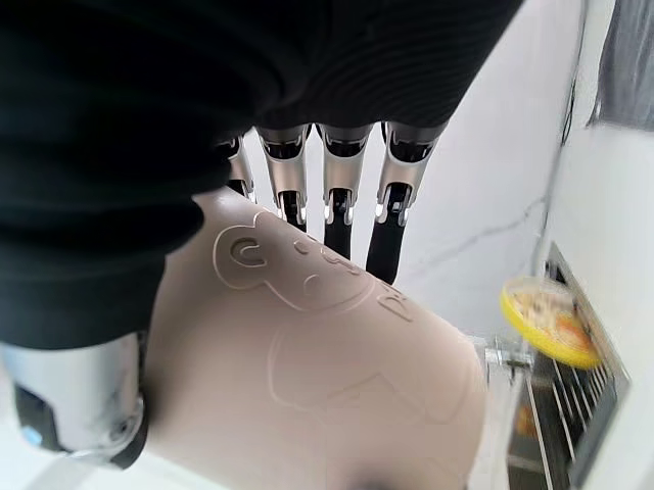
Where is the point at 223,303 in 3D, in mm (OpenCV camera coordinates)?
(-24, 12, 88)

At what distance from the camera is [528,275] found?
0.814 m

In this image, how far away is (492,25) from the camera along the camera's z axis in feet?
0.195

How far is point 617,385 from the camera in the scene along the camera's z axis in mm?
377

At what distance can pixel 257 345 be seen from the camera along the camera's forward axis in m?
0.086

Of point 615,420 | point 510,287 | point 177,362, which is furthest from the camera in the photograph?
point 510,287

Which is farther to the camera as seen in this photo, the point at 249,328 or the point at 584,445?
the point at 584,445

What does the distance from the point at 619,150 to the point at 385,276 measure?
505 millimetres

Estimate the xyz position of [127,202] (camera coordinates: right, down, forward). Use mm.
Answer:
(-28, -9, 49)

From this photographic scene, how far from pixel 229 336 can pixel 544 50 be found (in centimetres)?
82.6

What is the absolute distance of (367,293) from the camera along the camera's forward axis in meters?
0.104

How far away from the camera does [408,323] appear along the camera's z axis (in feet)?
0.335

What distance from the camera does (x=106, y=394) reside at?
62 millimetres

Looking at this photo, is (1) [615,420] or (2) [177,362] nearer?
(2) [177,362]

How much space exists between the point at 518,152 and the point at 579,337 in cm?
41.9

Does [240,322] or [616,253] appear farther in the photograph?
[616,253]

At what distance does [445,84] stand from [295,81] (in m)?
0.034

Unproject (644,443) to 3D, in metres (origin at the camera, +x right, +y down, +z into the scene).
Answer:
(0.325, 0.179, 0.310)

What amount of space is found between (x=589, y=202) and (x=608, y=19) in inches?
12.46

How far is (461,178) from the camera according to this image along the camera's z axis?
77.5 cm

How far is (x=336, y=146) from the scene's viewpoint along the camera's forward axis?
12.9cm

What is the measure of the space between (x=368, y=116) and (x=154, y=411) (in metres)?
0.090

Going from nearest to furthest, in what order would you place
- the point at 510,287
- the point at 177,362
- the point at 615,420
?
1. the point at 177,362
2. the point at 615,420
3. the point at 510,287
